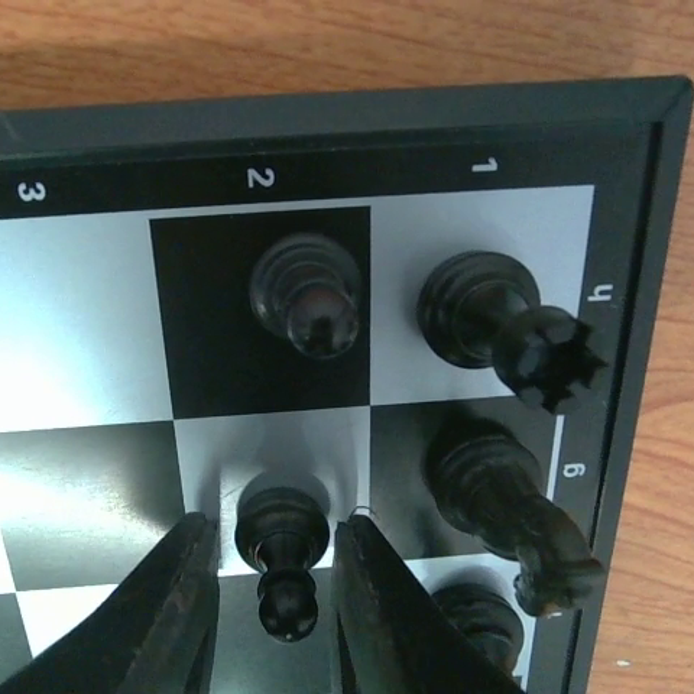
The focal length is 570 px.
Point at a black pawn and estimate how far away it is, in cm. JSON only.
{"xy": [282, 528], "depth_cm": 9.0}
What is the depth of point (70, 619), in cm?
10.2
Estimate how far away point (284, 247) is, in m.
0.080
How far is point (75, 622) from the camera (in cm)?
10.3
